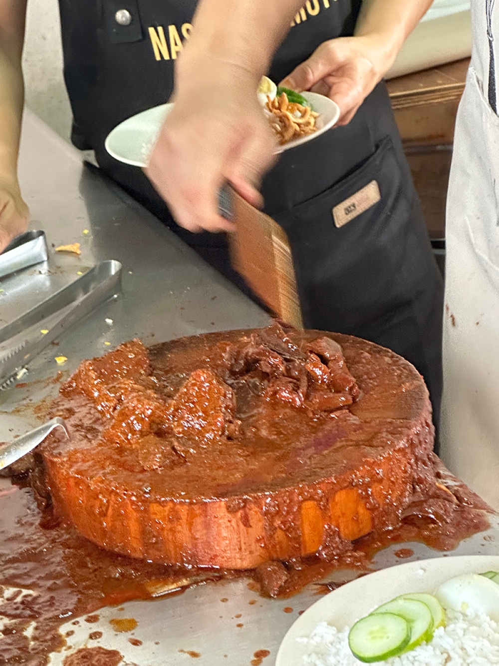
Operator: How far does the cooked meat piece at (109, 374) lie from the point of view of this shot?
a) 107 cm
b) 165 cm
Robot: a)
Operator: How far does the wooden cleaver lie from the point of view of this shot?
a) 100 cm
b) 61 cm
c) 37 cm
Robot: a)
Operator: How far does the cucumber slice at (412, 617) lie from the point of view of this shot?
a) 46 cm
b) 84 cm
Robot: b)
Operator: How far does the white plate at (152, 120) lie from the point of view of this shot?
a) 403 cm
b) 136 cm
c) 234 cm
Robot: b)
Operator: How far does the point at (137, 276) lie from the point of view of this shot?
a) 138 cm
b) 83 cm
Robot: a)
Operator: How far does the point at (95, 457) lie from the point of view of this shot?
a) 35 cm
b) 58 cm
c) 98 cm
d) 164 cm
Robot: c)
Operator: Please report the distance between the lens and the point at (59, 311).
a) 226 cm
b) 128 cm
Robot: b)
